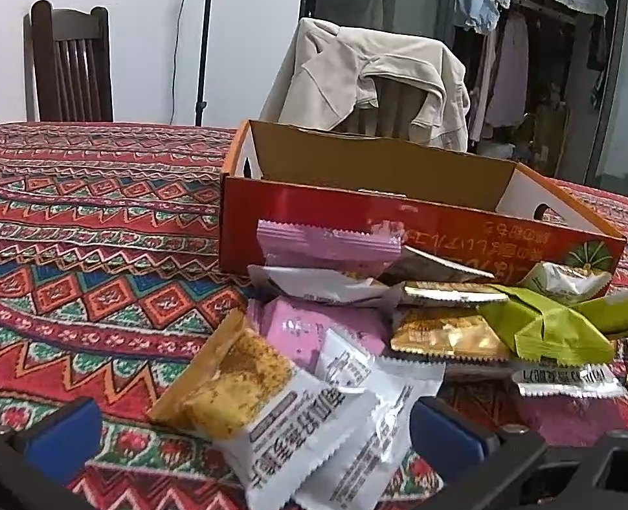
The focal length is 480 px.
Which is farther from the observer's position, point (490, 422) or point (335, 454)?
point (490, 422)

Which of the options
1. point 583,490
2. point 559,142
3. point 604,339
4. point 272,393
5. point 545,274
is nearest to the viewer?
point 583,490

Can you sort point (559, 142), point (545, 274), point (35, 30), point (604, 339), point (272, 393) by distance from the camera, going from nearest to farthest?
1. point (272, 393)
2. point (604, 339)
3. point (545, 274)
4. point (35, 30)
5. point (559, 142)

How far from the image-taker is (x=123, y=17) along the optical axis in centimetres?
124.4

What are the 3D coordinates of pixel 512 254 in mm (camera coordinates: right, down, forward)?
(148, -2, 341)

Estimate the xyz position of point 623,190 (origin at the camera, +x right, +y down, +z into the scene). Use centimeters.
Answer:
(193.9, -41.9, 255.2)

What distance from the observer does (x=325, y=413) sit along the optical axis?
0.179 m

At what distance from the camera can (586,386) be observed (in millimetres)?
206

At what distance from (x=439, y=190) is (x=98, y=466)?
0.481 m

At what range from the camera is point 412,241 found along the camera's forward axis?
1.086 feet

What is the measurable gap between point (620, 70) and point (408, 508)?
111.87 inches

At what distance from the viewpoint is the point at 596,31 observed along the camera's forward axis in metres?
3.162

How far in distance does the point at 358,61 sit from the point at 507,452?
131.4cm

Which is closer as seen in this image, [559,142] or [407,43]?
[407,43]

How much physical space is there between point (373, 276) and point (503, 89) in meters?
3.536

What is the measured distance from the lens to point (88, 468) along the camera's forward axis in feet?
0.534

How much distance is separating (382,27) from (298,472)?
89.12 inches

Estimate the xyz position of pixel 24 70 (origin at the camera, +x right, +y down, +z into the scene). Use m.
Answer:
(-0.547, -0.370, 0.768)

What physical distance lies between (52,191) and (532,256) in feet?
1.459

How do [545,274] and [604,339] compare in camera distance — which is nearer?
[604,339]

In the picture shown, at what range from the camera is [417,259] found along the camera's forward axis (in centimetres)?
26.5

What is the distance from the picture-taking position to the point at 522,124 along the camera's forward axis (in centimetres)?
376.6

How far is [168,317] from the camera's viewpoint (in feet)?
0.910
